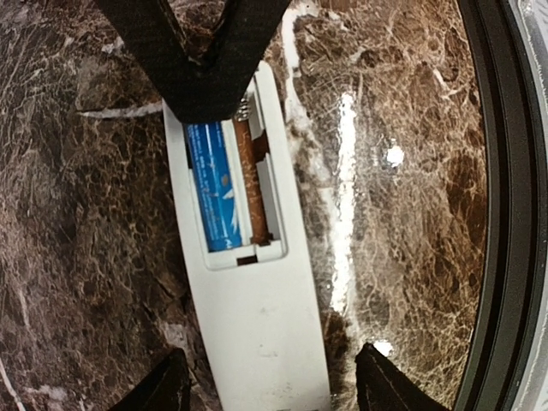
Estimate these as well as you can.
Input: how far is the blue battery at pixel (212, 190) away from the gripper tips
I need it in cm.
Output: 6.2 centimetres
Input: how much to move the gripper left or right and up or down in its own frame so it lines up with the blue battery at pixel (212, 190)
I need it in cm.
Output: left by 1.8 centimetres, up by 5.8 centimetres
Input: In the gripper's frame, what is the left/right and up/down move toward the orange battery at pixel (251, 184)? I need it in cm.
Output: left by 0.7 centimetres, up by 5.7 centimetres
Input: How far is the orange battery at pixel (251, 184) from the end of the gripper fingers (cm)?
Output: 6.1 centimetres
